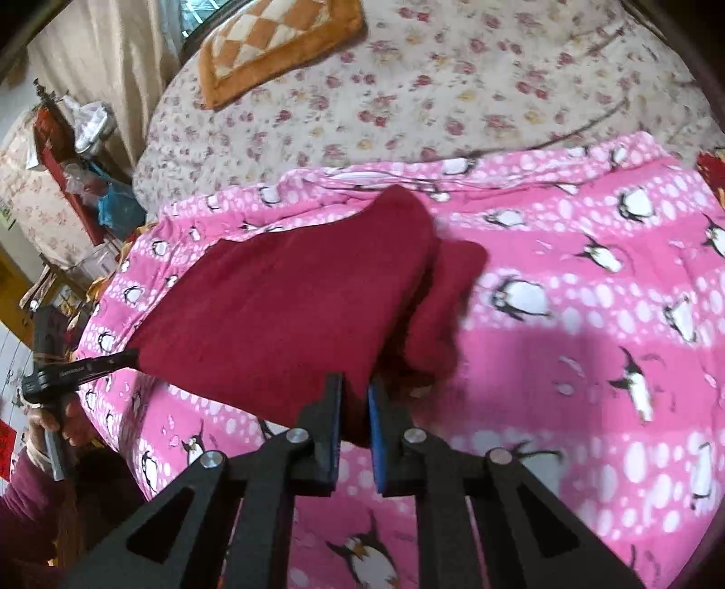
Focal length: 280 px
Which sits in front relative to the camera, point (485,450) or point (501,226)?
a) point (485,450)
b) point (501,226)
a
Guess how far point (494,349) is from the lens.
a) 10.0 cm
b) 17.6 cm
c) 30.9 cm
b
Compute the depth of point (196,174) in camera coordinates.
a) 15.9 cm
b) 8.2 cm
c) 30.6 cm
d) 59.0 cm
d
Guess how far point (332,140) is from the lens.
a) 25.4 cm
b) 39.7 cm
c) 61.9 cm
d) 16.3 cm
b
